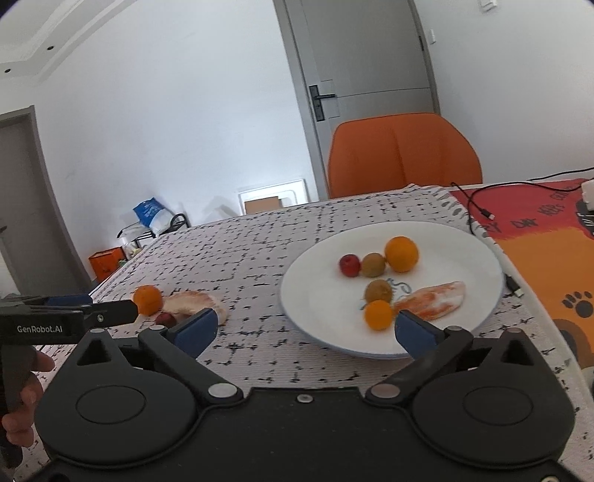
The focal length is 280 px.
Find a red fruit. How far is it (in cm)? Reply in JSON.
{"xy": [349, 265], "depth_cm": 29.3}
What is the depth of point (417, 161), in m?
0.772
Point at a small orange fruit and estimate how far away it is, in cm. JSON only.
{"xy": [401, 251], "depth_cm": 27.3}
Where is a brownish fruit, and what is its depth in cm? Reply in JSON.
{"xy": [374, 263], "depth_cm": 28.2}
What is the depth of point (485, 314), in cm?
15.8
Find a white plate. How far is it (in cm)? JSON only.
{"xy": [325, 301], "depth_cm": 26.7}
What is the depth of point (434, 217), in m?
0.394
